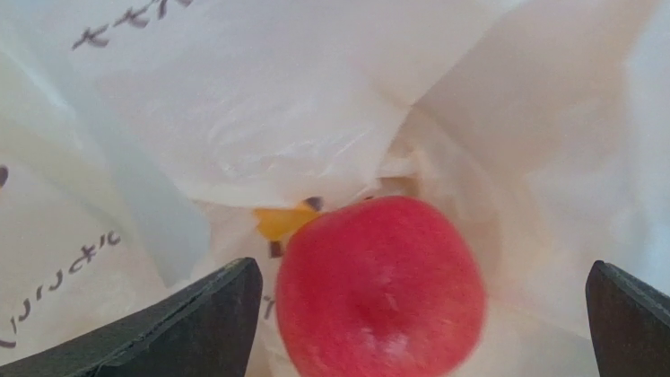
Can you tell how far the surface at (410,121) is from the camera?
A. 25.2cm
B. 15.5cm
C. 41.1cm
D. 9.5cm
A

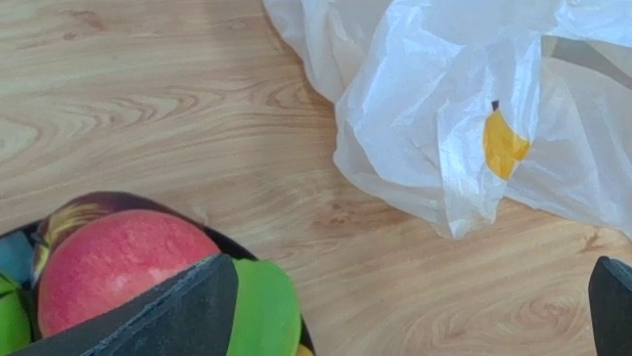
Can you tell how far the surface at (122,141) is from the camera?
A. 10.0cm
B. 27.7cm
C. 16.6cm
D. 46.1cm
D

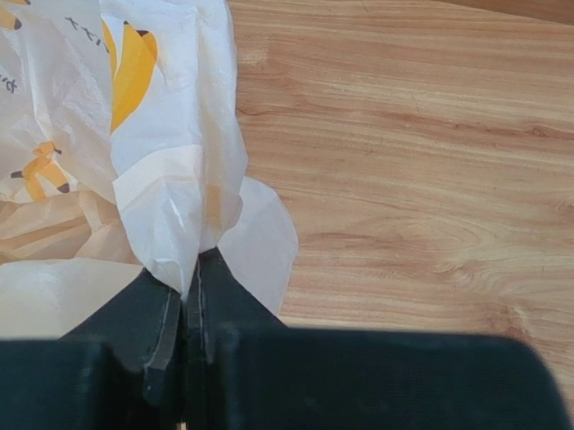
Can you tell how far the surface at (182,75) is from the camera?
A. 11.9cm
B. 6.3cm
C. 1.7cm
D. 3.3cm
A

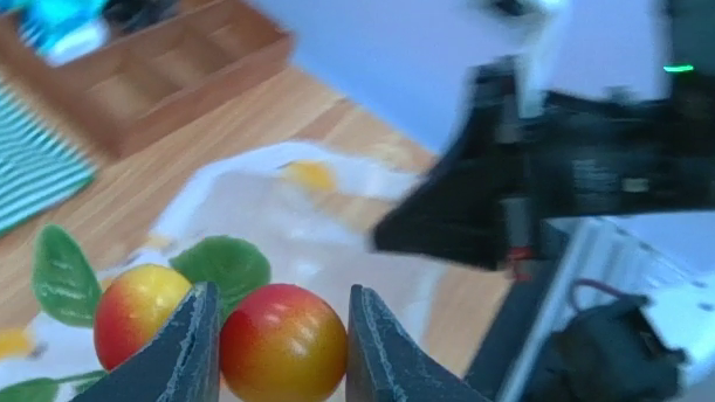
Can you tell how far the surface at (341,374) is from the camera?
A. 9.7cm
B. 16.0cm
A

